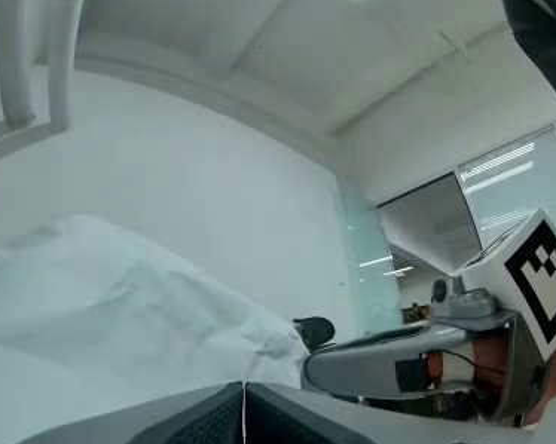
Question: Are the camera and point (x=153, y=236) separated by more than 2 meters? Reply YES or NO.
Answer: NO

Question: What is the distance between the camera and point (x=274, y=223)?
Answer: 1.40 meters

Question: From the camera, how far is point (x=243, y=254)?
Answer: 1.13 meters

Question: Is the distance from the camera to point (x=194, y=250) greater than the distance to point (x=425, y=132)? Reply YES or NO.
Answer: NO

